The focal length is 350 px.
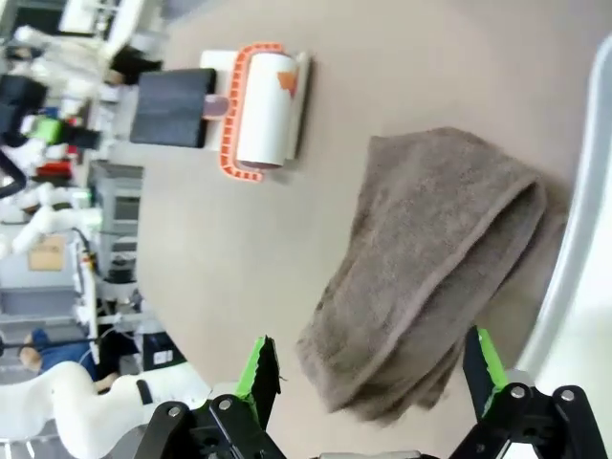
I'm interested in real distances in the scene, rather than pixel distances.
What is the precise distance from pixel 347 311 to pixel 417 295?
0.173 feet

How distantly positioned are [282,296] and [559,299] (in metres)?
0.255

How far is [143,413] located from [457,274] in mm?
652

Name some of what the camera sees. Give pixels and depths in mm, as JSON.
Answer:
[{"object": "towel", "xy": [440, 258], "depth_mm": 178}]

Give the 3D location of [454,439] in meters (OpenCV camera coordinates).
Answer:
(0.111, 0.144, 0.207)

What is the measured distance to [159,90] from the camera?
30.4cm

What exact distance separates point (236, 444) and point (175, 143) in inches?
11.74

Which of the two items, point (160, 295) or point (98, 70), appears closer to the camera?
point (160, 295)

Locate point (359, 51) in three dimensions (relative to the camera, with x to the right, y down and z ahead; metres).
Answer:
(0.050, -0.162, 0.267)

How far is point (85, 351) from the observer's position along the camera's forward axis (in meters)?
1.875

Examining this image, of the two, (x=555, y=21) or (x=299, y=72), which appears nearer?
(x=555, y=21)

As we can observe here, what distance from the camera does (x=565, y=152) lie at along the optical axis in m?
0.156

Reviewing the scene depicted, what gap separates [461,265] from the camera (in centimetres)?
17.6

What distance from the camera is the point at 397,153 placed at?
0.223 metres

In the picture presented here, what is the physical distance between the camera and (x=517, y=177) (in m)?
0.158

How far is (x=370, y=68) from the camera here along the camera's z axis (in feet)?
0.854

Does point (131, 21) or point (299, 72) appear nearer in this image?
point (299, 72)

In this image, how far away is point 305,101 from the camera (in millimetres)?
319
